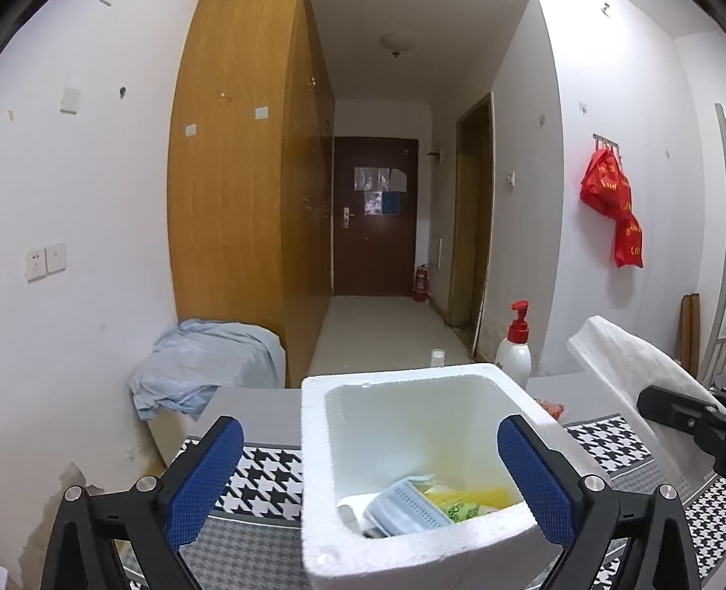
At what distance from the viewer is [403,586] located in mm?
95

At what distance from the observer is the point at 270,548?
0.712ft

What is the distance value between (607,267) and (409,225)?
274.7 cm

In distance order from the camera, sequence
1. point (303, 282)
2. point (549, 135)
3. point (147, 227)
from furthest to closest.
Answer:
point (303, 282), point (549, 135), point (147, 227)

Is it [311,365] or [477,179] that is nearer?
[311,365]

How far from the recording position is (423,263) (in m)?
3.914

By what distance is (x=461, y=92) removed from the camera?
233.0 centimetres

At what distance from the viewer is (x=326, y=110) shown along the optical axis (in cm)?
266.7

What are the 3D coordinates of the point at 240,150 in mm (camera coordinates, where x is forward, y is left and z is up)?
(1198, 542, 659)

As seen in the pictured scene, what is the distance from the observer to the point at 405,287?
3.991m

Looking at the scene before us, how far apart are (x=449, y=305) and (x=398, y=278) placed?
111.8 cm

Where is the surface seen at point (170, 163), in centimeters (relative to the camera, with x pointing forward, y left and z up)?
(118.8, 92.5, 66.2)

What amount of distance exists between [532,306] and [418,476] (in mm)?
1498

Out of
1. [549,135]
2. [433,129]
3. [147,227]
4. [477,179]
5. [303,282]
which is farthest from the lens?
[433,129]

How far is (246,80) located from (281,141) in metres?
0.389

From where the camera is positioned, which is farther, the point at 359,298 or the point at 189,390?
the point at 359,298

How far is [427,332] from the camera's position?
9.247 ft

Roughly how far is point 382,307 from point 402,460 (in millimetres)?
3294

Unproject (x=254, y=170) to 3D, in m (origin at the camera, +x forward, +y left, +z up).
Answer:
(1.226, 0.475, 0.558)

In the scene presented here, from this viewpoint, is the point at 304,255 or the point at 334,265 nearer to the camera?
the point at 304,255

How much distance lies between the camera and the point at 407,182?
3666 millimetres

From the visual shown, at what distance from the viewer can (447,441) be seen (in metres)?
0.257

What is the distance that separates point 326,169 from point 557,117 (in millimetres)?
2388
